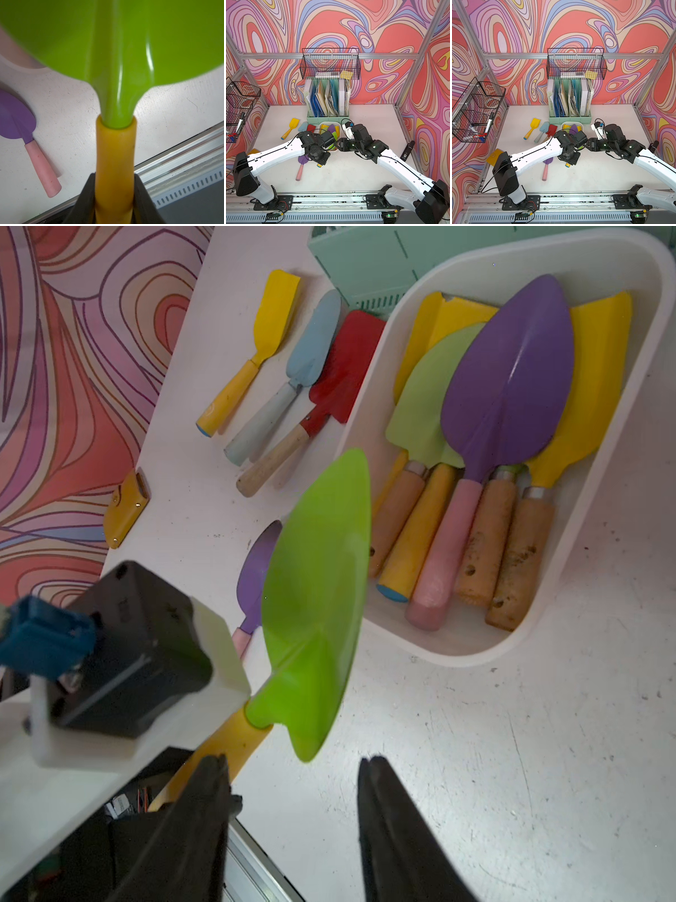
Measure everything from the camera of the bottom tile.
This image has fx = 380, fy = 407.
fingertips—the storage box at (638, 370) distance?
A: 13.0 cm
B: 3.9 cm
C: 7.1 cm
D: 23.6 cm
-> D: 23.6 cm
